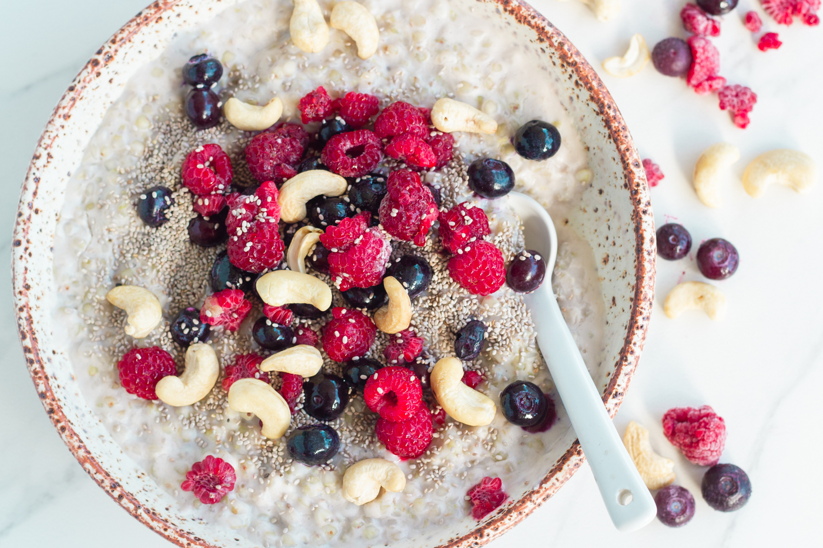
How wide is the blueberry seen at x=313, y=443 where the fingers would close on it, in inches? Around 0.6 inches, I'd say.
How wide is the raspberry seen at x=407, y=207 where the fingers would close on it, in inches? Around 0.7 inches, I'd say.
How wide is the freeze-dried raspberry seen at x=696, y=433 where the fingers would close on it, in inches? Around 0.7 inches, I'd say.
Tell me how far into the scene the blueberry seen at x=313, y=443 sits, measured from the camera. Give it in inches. The depth is 10.0 inches.
